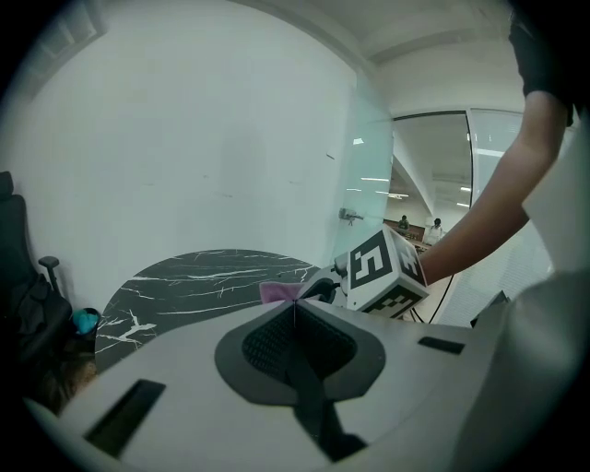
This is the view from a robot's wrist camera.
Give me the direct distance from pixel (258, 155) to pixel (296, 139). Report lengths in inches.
10.9 inches.
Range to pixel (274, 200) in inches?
31.1 inches.
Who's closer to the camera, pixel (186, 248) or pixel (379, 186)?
Pixel (186, 248).
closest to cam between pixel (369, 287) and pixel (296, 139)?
Pixel (369, 287).
